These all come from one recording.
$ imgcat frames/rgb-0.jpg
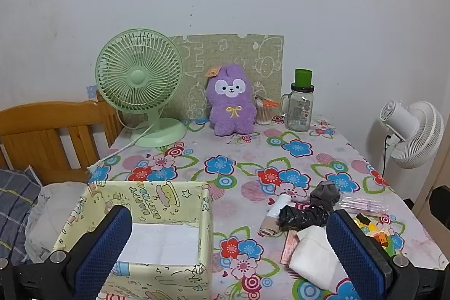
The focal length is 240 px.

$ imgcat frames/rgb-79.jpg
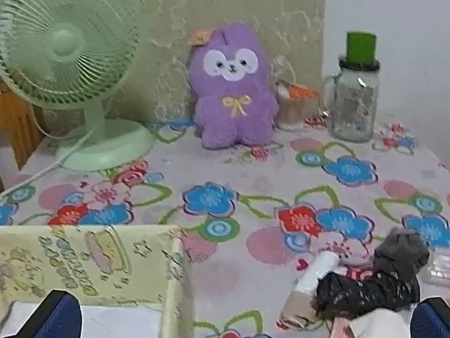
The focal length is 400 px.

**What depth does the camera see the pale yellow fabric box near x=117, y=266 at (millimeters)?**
322

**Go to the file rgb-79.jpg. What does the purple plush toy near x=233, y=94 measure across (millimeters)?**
128

